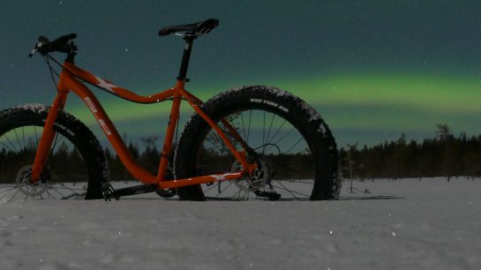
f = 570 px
What's the span of the down tube at pixel (110, 133) along its longest direction, in m? Number only.
0.66
Quick one: is the seat tube at pixel (171, 129) under 0.082 m wide?
yes
What's the end-to-end length of the bicycle saddle at pixel (191, 28), in m? Number only.
0.28
Work out how long the seat tube at pixel (171, 129) is. Measure in m. Number only.
0.49
